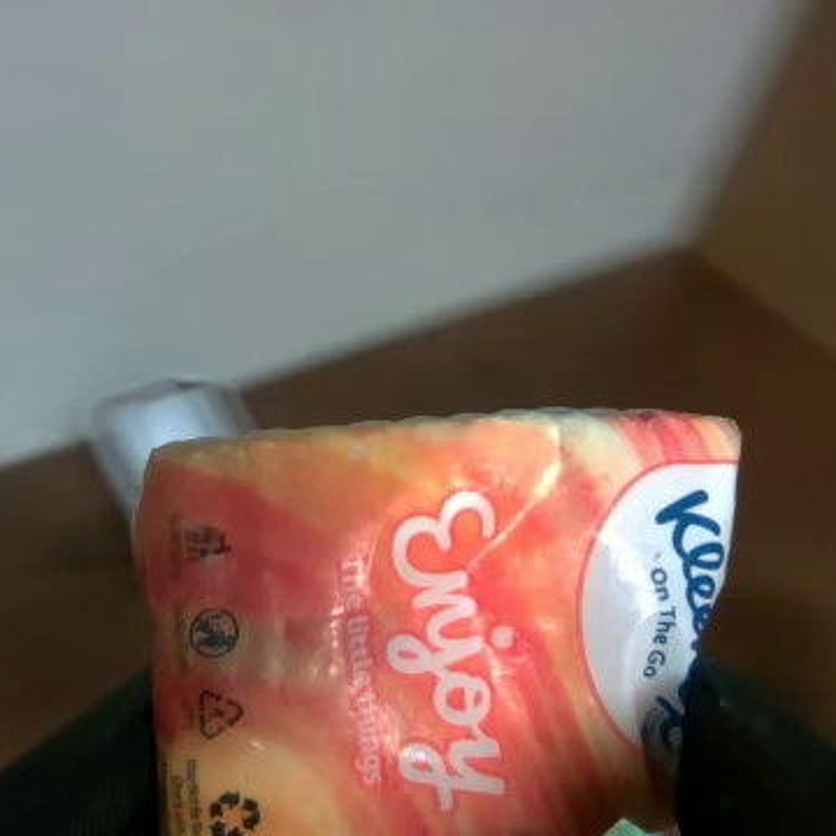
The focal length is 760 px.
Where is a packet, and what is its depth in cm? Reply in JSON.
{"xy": [435, 581], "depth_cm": 7.9}
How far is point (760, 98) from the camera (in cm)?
90.7
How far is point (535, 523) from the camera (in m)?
0.082
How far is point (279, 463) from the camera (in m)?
0.080
